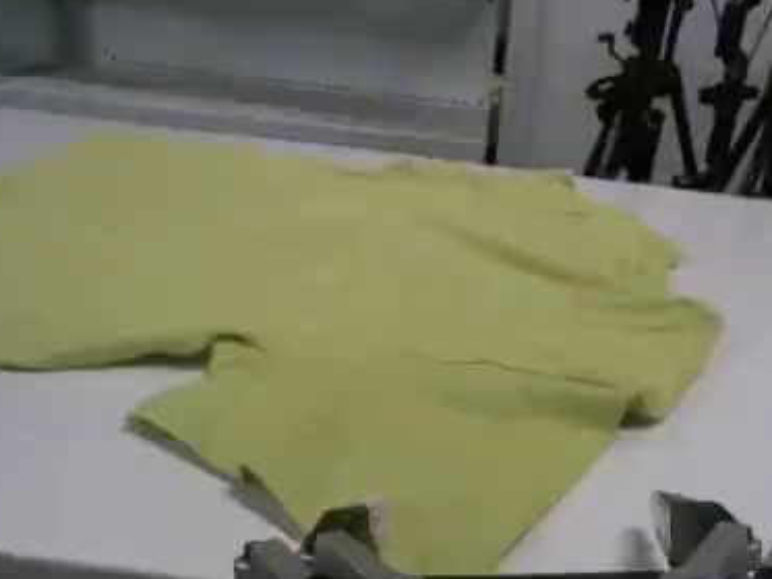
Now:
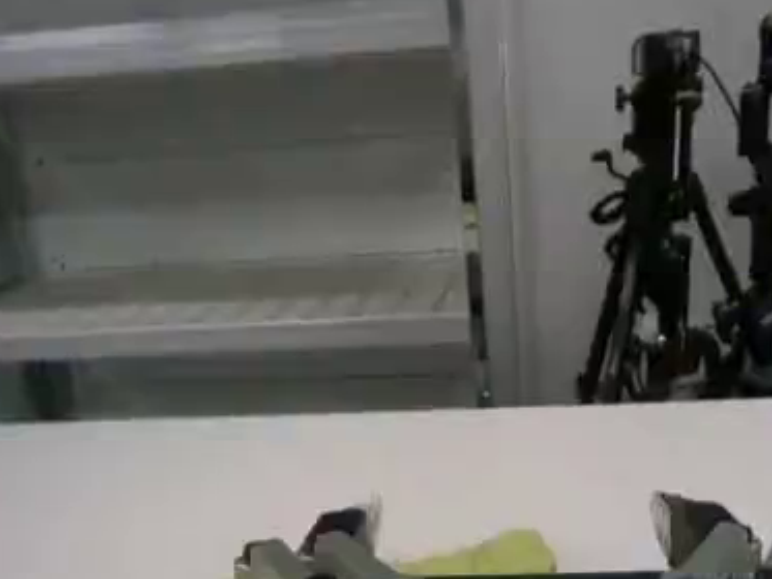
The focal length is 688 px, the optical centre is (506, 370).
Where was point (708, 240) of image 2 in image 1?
[678, 121]
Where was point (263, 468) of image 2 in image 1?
[364, 169]
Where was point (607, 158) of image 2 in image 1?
[610, 40]
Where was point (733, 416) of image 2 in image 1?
[666, 194]
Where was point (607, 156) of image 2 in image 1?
[610, 38]
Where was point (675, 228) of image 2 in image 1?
[654, 103]
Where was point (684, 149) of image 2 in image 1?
[670, 40]
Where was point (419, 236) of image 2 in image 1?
[438, 86]
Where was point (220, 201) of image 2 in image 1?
[266, 23]
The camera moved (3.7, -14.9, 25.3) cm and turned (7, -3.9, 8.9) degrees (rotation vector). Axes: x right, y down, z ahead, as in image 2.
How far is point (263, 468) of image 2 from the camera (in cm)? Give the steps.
Match in image 1: (364, 169)
Lens distortion: small
Corrected for the turn = (364, 169) rotated by (-7, 3.9, -8.9) degrees = (393, 279)
Shift in y = 279 − 468 = -189 px
Pixels from centre = 279 − 370 = -91 px
Depth = (focal length × move down − pixels from centre × move ahead) ÷ shift = (688 × (-14.9) − (-91) × 25.3) ÷ (-189) = (-10251.2 − (-2302.3)) ÷ (-189) = -7948.9 ÷ (-189) = 42.1 cm
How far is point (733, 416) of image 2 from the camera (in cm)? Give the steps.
Match in image 1: (666, 194)
Lens distortion: small
Corrected for the turn = (666, 194) rotated by (-7, 3.9, -8.9) degrees = (689, 253)
Shift in y = 253 − 416 = -163 px
Pixels from centre = 253 − 370 = -117 px
Depth = (focal length × move down − pixels from centre × move ahead) ÷ shift = (688 × (-14.9) − (-117) × 25.3) ÷ (-163) = (-10251.2 − (-2960.1)) ÷ (-163) = -7291.1 ÷ (-163) = 44.7 cm
